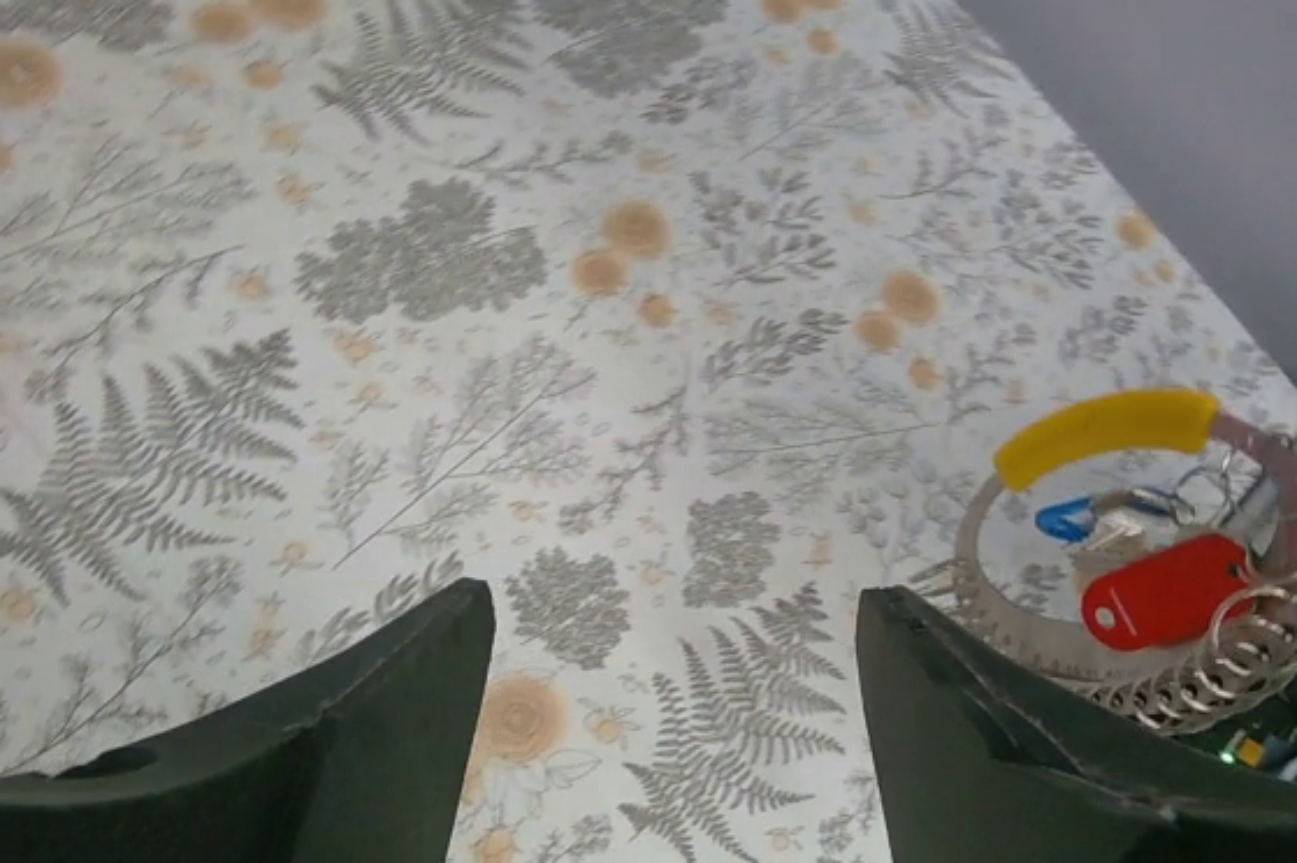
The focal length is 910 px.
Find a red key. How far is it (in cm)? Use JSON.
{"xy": [1154, 604], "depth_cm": 22.3}
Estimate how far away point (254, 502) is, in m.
0.413
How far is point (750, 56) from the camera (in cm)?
61.5
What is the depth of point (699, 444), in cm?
49.6
